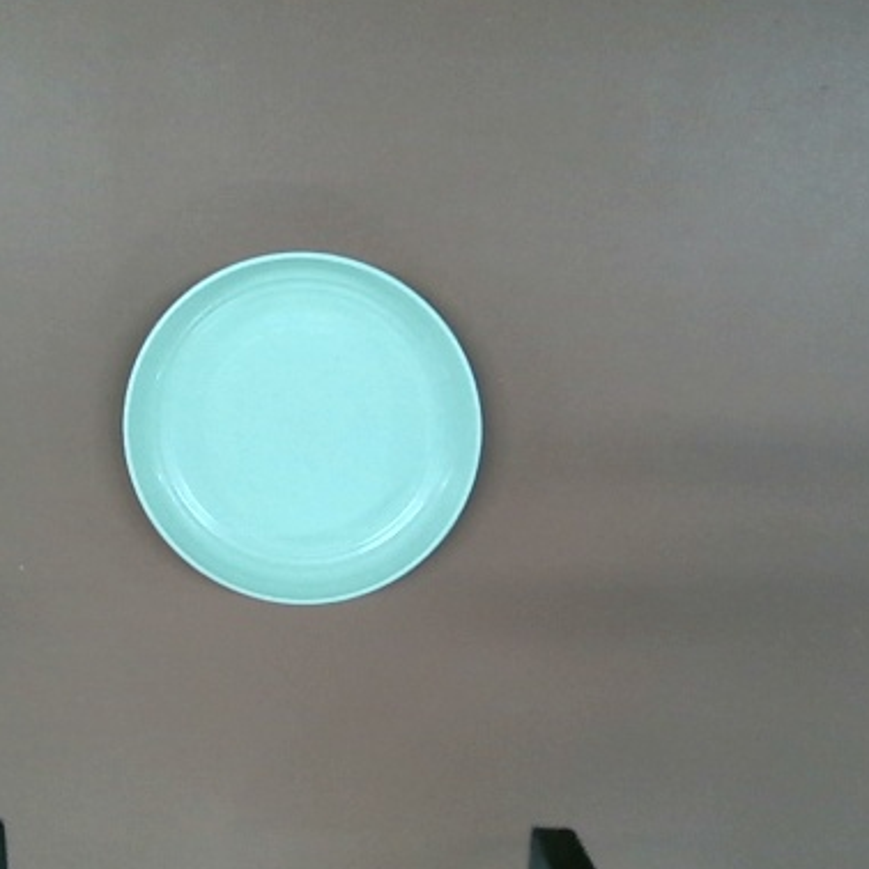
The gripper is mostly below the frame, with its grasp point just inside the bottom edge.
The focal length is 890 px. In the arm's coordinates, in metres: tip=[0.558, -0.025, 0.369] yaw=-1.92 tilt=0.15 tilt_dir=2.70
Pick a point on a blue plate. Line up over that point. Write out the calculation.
Blue plate: at (306, 414)
Spot straight below the gripper: (316, 458)
Gap right in the picture ~ -0.006 m
Gap up in the picture ~ 0.025 m
Picture right, in the arm's axes = (cos(yaw), sin(yaw)) = (cos(-1.92), sin(-1.92)) = (-0.342, -0.940)
Picture up, in the arm's axes = (-sin(yaw), cos(yaw)) = (0.940, -0.342)
Move = gap right * picture right + gap up * picture up = -0.006 * (-0.342, -0.940) + 0.025 * (0.940, -0.342) = (0.026, -0.003) m
New position = tip + move = (0.558, -0.025) + (0.026, -0.003) = (0.584, -0.028) m
Distance to move = sqrt(0.026**2 + (-0.003)**2) = 0.026 m
Lined up already (within 0.02 m)? 0.026 >= 0.02, so no
